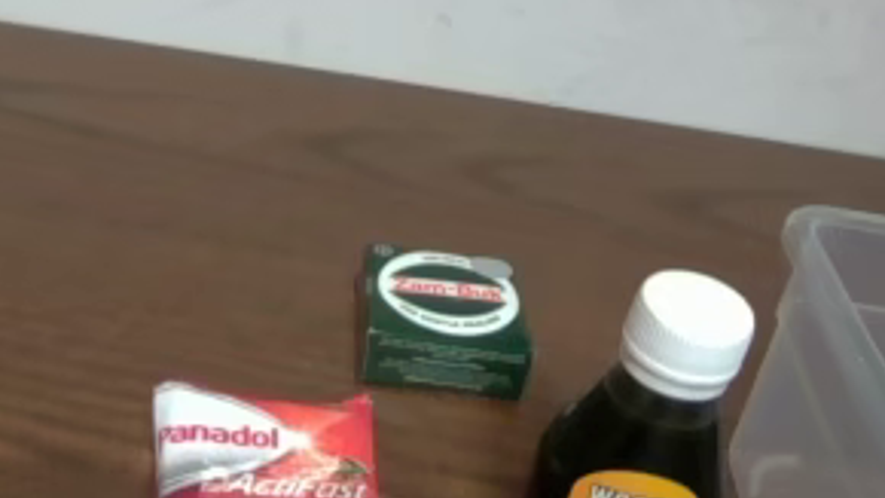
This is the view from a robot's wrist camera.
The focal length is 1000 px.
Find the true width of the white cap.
Maybe 2.9 centimeters.

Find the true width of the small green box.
Maybe 6.1 centimeters.

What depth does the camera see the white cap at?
I'd say 23.9 centimeters.

